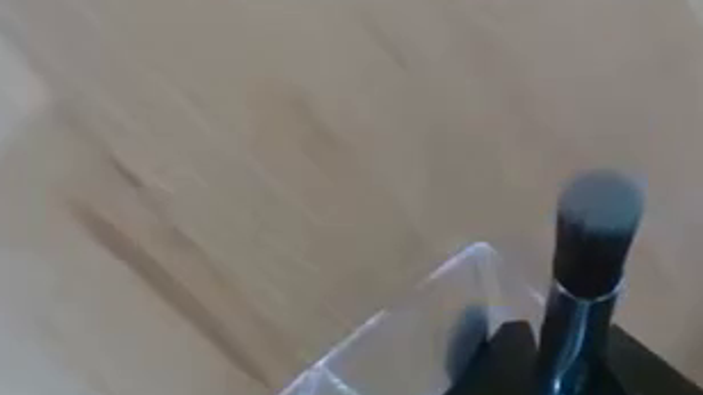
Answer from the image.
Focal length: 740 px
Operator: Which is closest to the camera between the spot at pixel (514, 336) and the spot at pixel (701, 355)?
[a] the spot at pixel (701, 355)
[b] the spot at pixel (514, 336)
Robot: b
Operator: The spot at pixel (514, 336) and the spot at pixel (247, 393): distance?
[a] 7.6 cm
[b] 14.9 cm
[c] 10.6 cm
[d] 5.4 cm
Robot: b
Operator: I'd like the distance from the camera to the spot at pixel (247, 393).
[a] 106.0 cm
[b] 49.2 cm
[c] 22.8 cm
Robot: c
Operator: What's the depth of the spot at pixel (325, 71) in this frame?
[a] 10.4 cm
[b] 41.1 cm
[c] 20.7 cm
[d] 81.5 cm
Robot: c
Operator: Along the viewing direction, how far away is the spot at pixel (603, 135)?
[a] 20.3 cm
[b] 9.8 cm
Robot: a
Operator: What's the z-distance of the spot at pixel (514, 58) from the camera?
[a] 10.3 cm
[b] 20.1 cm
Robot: b
